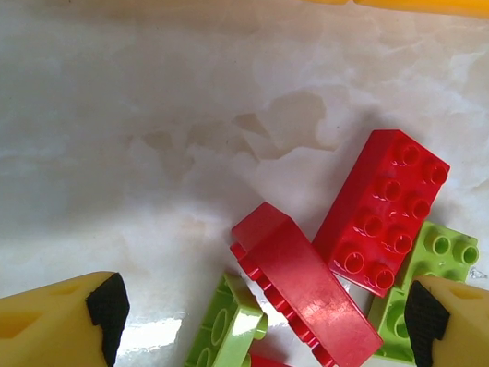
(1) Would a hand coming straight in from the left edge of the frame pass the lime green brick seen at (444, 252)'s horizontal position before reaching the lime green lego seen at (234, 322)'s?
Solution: No.
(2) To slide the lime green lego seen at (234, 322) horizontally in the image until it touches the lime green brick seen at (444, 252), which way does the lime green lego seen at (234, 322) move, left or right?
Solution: Right.
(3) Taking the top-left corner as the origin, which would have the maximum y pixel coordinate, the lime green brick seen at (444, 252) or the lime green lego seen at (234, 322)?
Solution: The lime green lego.
